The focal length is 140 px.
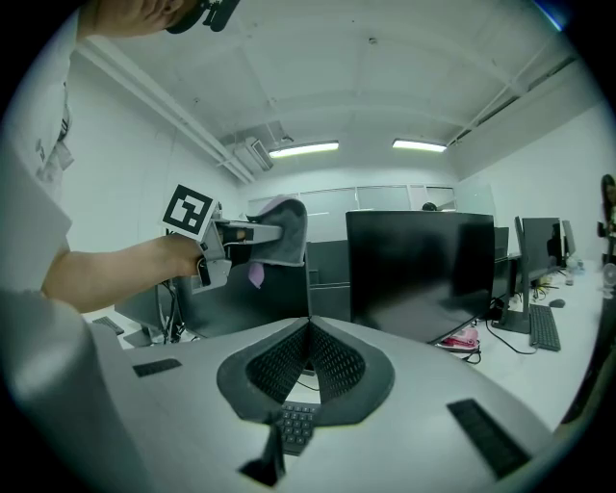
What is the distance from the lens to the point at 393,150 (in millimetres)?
2709

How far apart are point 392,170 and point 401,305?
11.307 ft

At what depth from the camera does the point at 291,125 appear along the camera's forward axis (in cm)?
240.8

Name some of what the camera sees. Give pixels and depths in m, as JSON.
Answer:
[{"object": "cloth", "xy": [286, 230], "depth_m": 0.276}]

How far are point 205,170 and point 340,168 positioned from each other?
2617 millimetres

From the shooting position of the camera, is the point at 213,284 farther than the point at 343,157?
No

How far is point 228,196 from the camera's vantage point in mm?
2727

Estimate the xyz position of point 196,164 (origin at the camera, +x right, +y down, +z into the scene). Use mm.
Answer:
(-1811, -1329, 1814)

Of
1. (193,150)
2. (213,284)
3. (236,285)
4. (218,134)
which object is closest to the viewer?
(213,284)

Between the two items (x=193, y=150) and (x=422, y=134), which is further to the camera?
(x=422, y=134)

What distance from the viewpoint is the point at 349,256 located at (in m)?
0.268

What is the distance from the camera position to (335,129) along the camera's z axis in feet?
8.465

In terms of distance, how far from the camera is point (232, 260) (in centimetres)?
25.0

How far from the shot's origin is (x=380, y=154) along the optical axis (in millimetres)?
2750

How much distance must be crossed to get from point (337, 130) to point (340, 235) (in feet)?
7.487

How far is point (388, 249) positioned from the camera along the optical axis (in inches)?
10.63

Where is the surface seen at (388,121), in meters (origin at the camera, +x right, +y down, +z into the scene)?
(1.638, -2.585, 2.239)

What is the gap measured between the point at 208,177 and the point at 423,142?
383.7 cm
